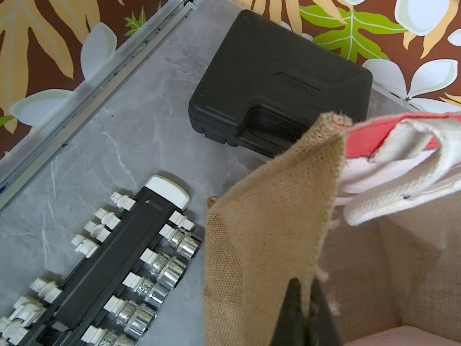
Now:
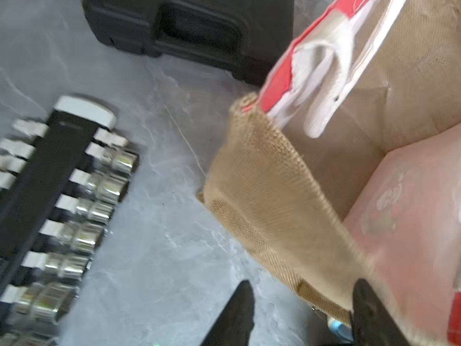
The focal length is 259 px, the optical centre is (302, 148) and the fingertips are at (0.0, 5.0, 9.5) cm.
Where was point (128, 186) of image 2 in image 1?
[185, 272]
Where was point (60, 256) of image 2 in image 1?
[113, 335]
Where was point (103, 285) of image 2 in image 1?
out of view
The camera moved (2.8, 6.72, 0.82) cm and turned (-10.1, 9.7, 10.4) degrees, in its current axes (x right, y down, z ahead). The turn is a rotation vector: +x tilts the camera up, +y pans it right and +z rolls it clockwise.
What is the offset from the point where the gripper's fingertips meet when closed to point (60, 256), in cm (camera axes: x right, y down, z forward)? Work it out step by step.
In image 1: (113, 335)
Lens distortion: small
Without the rotation = (113, 335) rotated by (10.1, -9.7, -10.4) degrees = (101, 325)
Disparity in y = 325 − 256 = 69 px
Pixels from centre = 325 − 148 = 177 px
Depth = (focal length × move down − pixels from centre × move ahead) / disparity = (259 × 6.72 − 177 × 0.82) / 69 = (1740.48 − 145.14) / 69 = 1595.34 / 69 = 23.1 cm
Right of the camera ≈ -21.7 cm
Down from the camera ≈ 9.1 cm
From the fingertips = (right, down, depth) − fingertips = (-21.7, 9.1, 23.1) − (0.0, 5.0, 9.5) = (-21.7, 4.1, 13.6) cm
Would closing now pinch that exact spot? no
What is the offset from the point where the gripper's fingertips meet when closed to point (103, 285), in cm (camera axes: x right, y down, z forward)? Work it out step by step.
In image 1: out of view, so can't triangulate
Depth by eye ≈ 25.5 cm
Right of the camera ≈ -19.7 cm
Down from the camera ≈ 12.6 cm
From the fingertips = (right, down, depth) − fingertips = (-19.7, 12.6, 25.5) − (0.0, 5.0, 9.5) = (-19.7, 7.6, 16.0) cm
Would closing now pinch that exact spot? no
